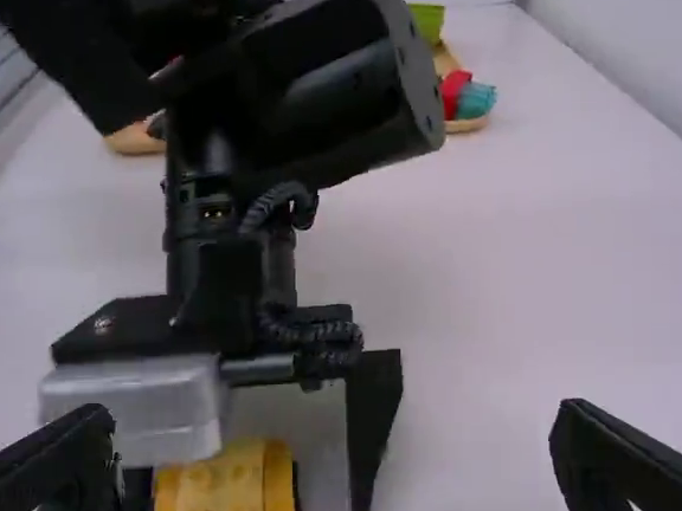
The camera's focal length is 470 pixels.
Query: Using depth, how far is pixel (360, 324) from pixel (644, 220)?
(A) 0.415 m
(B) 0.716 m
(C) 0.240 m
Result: (C) 0.240 m
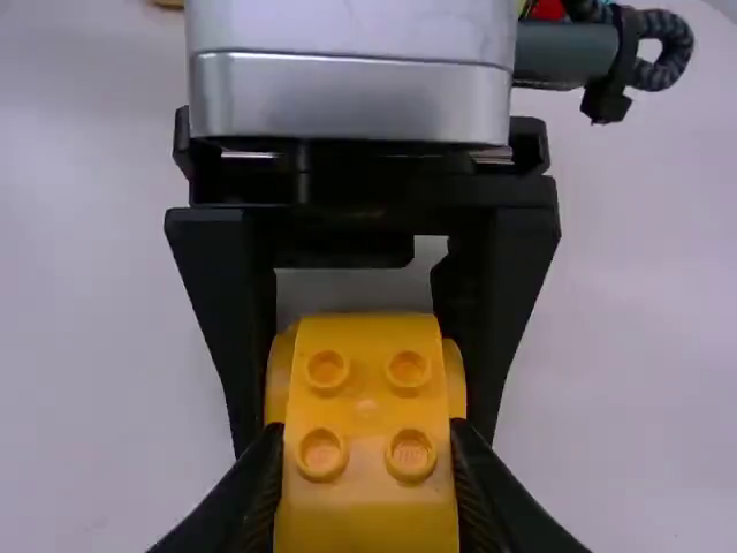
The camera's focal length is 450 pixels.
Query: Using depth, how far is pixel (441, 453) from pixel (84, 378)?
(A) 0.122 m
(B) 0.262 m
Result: (A) 0.122 m
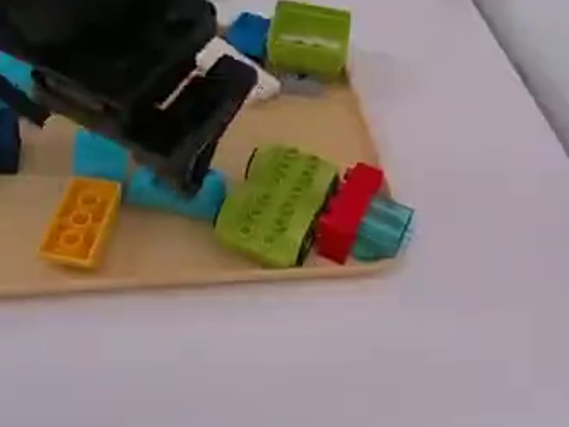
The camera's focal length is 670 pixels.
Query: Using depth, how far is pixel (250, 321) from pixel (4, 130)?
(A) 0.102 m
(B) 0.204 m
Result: (B) 0.204 m
